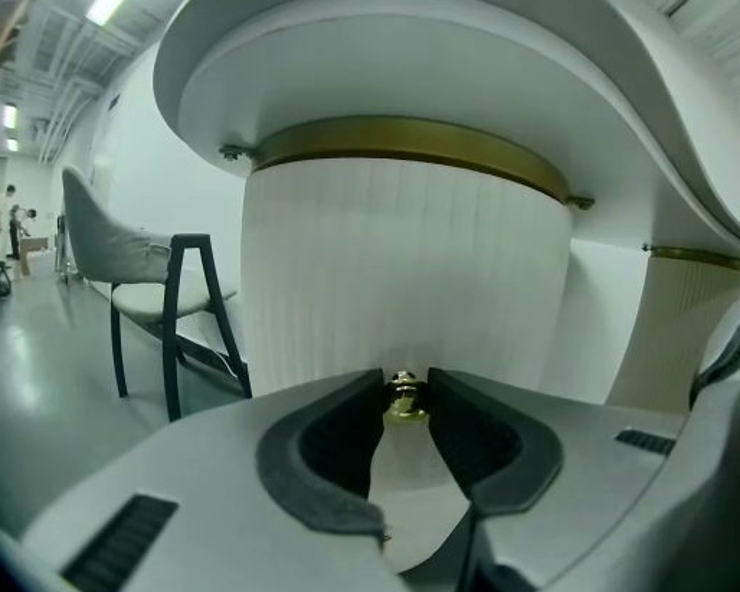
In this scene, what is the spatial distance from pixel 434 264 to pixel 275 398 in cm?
8.8

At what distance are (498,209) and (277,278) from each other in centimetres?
13.2

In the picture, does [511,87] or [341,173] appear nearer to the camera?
[511,87]

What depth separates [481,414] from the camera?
0.065 m

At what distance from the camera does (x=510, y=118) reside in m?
0.075

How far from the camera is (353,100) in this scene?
84 mm

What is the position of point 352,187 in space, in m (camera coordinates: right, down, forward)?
(-0.010, -0.054, 0.101)

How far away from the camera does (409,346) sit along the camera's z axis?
4.42 inches

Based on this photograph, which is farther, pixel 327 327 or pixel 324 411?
pixel 327 327

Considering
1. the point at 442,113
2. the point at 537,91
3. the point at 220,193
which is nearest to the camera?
the point at 537,91

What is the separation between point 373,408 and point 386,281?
0.204 feet

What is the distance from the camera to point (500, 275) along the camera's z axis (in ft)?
0.343

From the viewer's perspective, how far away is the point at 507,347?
0.115 metres

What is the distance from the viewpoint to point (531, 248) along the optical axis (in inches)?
4.05

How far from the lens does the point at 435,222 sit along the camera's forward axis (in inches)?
3.91

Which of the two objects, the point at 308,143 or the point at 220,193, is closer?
the point at 308,143

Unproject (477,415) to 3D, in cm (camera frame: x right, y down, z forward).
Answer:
(3.6, 4.3, 6.7)

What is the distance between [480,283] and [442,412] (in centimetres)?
6.7

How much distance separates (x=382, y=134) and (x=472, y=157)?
0.052 m

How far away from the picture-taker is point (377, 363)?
115 millimetres

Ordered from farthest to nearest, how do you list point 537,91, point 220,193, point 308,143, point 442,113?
point 220,193, point 308,143, point 442,113, point 537,91

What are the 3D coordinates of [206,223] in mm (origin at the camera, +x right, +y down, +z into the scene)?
(-714, -283, 818)

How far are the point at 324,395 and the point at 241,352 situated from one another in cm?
106.9
